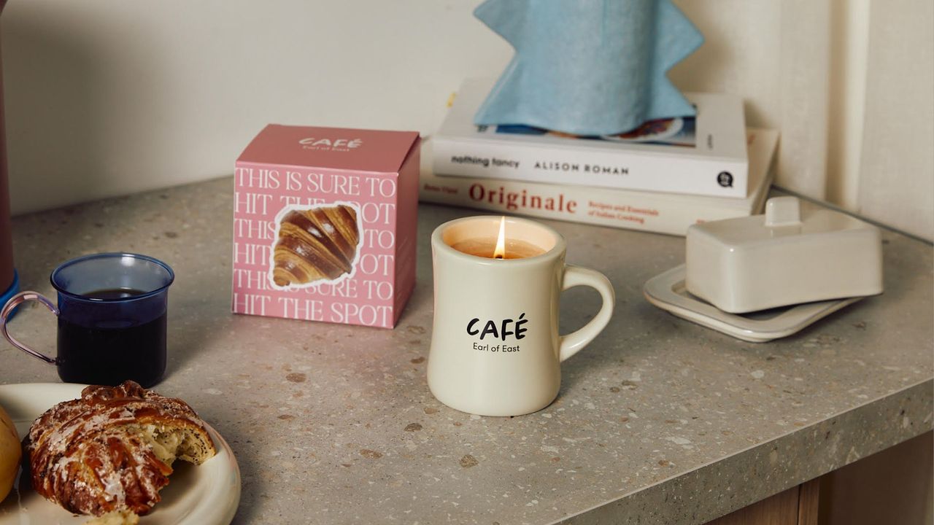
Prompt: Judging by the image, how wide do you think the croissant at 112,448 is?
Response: It measures about 9.3cm.

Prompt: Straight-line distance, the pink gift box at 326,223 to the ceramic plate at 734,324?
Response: About 27.5cm, straight-line.

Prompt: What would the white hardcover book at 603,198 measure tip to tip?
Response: Looks like 27.3cm.

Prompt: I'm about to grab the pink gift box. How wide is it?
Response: That'd be about 12.1cm.

